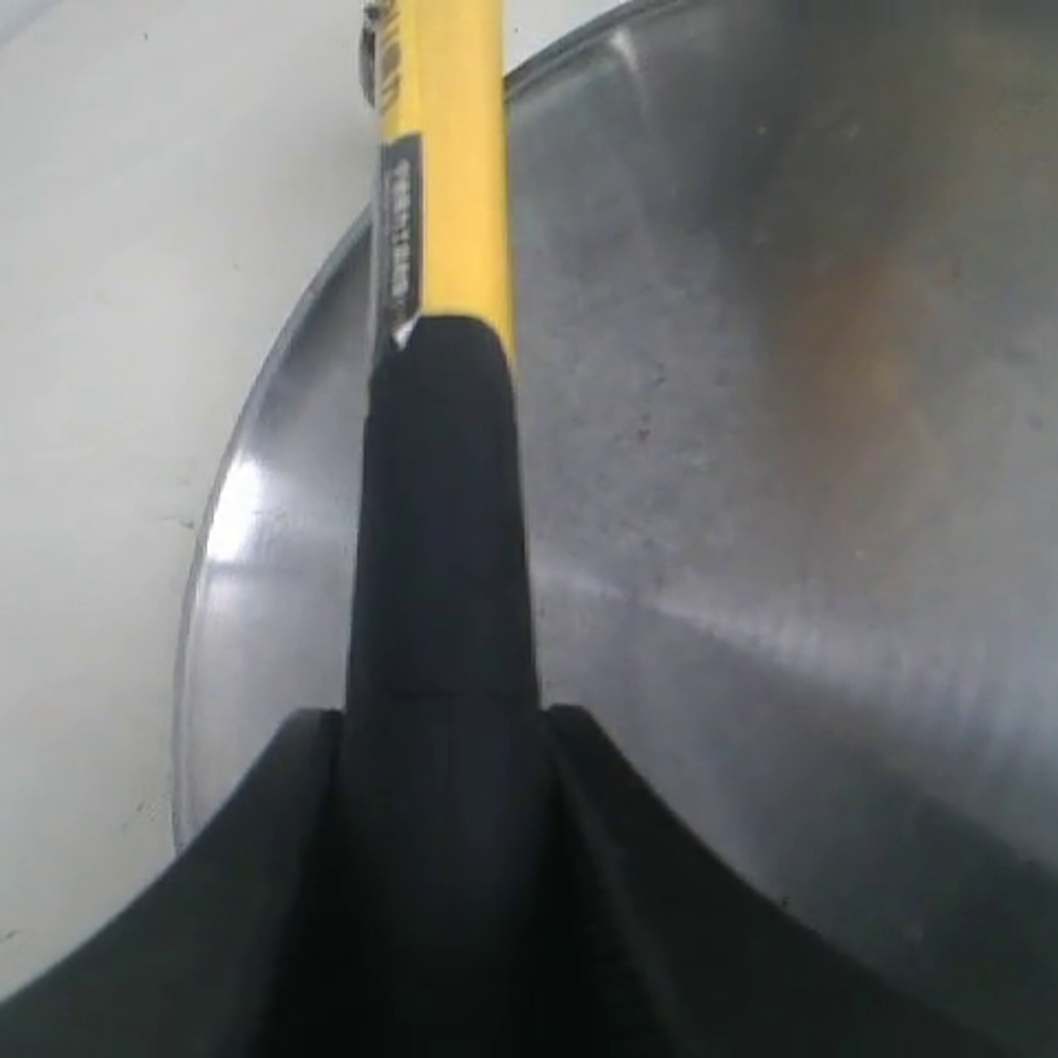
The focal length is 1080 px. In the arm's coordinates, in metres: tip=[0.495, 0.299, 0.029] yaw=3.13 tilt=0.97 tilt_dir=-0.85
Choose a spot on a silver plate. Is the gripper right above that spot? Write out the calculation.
Silver plate: pixel (823, 232)
Going straight down, the gripper lands at: (693, 806)
Gap right in the image ≈ 0.027 m
Gap up in the image ≈ 0.084 m
Image right, in the arm's axes = (cos(yaw), sin(yaw)) = (cos(3.13), sin(3.13)) = (-1.000, 0.012)
Image up, in the arm's axes = (-sin(yaw), cos(yaw)) = (-0.012, -1.000)
Move = gap right * image right + gap up * image up = 0.027 * (-1.000, 0.012) + 0.084 * (-0.012, -1.000) = (-0.028, -0.084) m
Target = tip + move = (0.495, 0.299) + (-0.028, -0.084) = (0.467, 0.215) m
Length of the move = sqrt((-0.028)^2 + (-0.084)^2) = 0.089 m
Lined up (within 0.02 m)? 0.089 >= 0.02, so no
